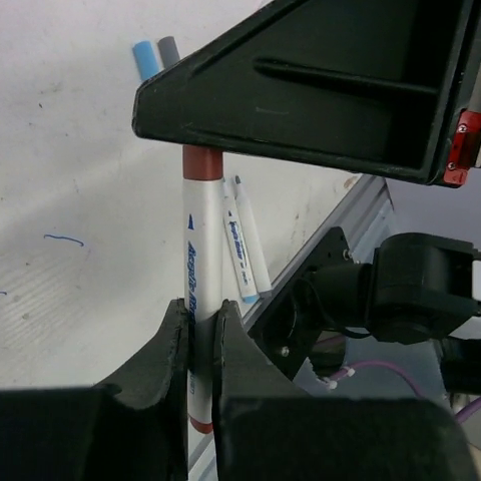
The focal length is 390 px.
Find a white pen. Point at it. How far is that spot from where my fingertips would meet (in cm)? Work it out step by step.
Where the fingertips would meet: pixel (214, 308), depth ≈ 14.8 cm
White pen: pixel (251, 232), depth ≈ 34.4 cm
Forward = object depth - fingertip depth = 34.4 - 14.8 = 19.6 cm
Right of the fingertips ≈ 2.2 cm
Down from the fingertips ≈ -3.4 cm
Straight-line distance = sqrt(forward^2 + right^2 + down^2) = sqrt(19.6^2 + 2.2^2 + (-3.4)^2) = 20.0 cm
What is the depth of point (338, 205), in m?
0.50
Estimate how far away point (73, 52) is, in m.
0.24
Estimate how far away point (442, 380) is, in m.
0.75
